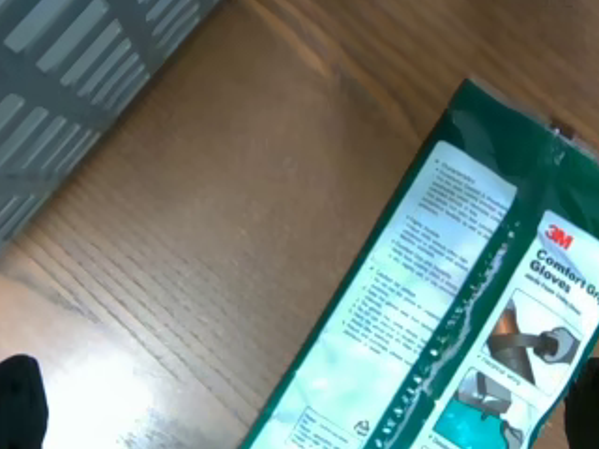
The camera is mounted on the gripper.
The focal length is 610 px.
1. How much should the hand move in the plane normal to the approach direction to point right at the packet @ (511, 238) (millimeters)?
Right by 115 millimeters, then down by 104 millimeters.
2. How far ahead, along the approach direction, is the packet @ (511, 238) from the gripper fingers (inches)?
8.4 inches.
